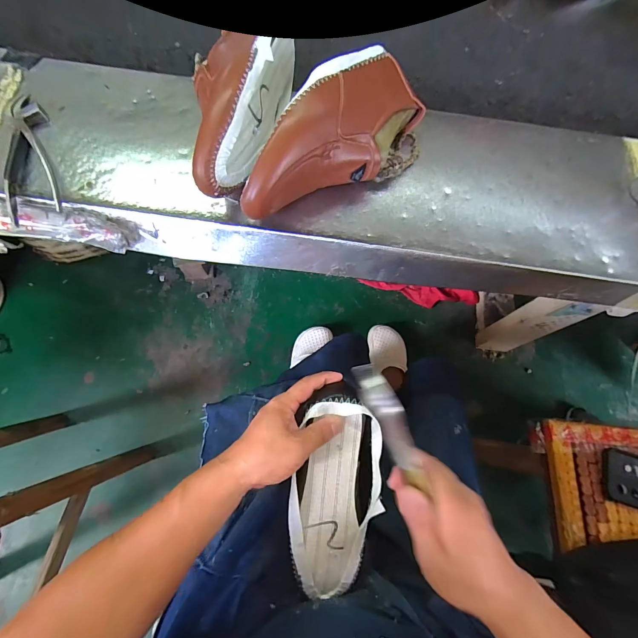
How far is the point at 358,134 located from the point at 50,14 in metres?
0.573

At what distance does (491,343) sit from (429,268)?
0.751 meters

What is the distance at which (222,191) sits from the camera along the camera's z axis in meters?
0.352

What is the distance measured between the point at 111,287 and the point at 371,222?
1020 mm

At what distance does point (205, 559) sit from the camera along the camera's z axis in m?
0.389

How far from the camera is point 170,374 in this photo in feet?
3.328

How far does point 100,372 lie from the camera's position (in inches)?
40.19

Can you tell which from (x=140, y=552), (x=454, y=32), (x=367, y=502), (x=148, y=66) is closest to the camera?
(x=140, y=552)

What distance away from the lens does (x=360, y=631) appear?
0.314 m

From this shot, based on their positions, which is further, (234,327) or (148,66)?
(234,327)

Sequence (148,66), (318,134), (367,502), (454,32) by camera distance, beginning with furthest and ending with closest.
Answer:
(454,32) → (148,66) → (367,502) → (318,134)

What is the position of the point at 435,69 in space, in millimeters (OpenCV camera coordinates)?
(189, -403, 541)

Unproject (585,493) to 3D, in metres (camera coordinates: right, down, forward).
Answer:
(0.418, 0.274, 0.526)

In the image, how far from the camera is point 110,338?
1050mm

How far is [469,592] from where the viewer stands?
25.8 cm

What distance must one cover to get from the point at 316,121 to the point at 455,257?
20.5 cm

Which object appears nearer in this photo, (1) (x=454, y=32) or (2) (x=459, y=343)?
(1) (x=454, y=32)

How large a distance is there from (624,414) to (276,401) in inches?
49.68

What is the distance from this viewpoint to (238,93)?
326 mm

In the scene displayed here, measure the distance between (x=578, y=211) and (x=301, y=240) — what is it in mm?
339

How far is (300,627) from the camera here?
12.62 inches

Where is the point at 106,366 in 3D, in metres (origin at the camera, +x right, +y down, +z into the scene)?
(-0.651, 0.144, 1.028)

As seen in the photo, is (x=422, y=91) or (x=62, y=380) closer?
(x=422, y=91)
